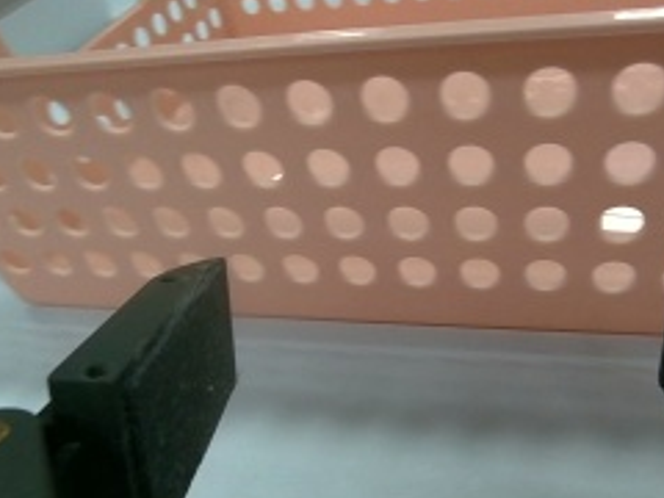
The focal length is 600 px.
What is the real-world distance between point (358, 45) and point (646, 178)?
0.060 m

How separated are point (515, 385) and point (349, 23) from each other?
22.6cm

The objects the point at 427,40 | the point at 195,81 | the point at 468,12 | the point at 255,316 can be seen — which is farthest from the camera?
the point at 468,12

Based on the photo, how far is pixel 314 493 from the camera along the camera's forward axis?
0.134 metres

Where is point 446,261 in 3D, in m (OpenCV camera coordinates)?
(0.027, 0.003, 0.140)

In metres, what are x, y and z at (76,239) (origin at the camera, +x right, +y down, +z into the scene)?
(-0.068, -0.002, 0.168)

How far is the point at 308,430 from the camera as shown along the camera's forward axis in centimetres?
14.7

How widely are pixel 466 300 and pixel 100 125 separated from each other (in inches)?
3.66

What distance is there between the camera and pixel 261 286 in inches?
6.46

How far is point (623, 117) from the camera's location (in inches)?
4.02

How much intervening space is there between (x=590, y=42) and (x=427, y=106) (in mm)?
30

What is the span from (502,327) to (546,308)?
0.60 inches

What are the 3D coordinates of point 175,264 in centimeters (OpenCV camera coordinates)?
(-4.1, 0.4, 16.6)

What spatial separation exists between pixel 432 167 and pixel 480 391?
58mm

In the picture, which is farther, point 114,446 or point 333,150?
point 333,150

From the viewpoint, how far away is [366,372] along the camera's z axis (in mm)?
156

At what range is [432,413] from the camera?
0.467 feet

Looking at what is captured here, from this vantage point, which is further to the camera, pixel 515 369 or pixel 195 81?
pixel 515 369

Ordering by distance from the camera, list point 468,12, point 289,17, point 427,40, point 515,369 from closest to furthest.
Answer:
point 427,40
point 515,369
point 468,12
point 289,17

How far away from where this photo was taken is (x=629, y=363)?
0.138 m

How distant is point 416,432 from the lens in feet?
0.457

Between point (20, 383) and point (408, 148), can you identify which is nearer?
point (408, 148)

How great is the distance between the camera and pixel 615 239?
4.80 inches
